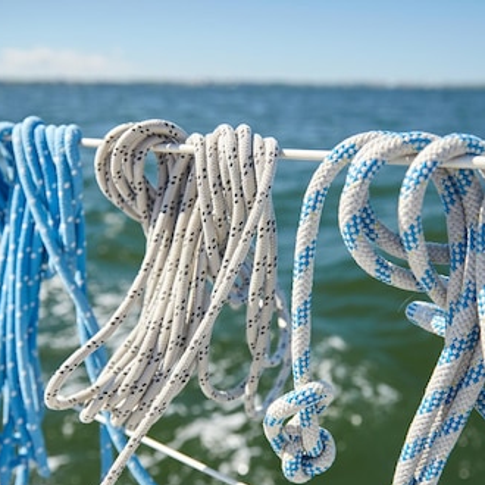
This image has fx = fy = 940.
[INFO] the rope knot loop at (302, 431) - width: 5.8 cm
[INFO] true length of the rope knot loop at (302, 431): 8.6 cm
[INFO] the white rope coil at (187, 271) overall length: 29.6 cm
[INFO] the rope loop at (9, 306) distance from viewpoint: 103.5 cm
